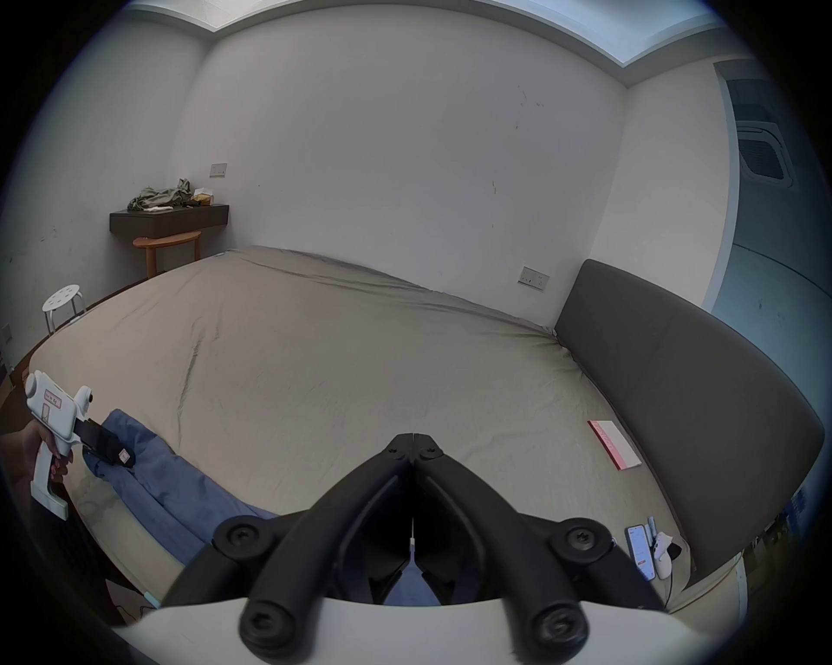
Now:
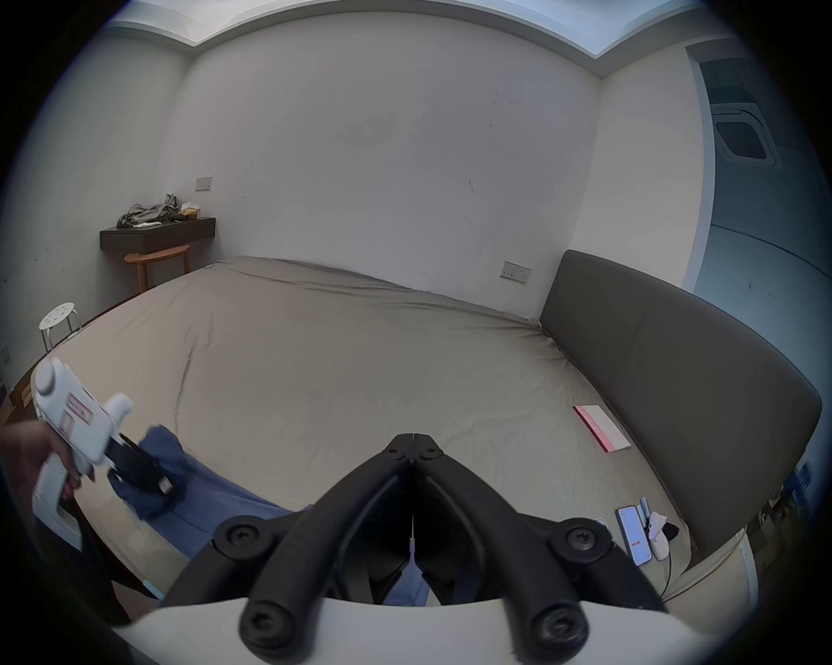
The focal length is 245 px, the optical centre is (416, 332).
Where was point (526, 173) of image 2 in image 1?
[550, 178]
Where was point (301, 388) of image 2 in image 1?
[315, 392]
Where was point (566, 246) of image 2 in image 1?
[586, 256]
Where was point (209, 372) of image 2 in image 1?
[216, 369]
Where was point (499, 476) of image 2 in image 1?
[518, 493]
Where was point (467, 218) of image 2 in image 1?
[489, 221]
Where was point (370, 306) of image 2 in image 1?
[386, 305]
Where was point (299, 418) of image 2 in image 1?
[313, 425]
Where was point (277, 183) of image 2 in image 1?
[295, 173]
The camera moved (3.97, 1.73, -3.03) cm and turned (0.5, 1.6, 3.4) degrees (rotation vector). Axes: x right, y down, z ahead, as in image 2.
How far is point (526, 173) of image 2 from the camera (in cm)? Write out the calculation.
Same point in image 1: (550, 178)
Lens distortion: too large to triangulate
Depth ≈ 109.4 cm
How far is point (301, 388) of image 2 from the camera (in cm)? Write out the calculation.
Same point in image 1: (315, 392)
Lens distortion: too large to triangulate
Depth ≈ 51.4 cm
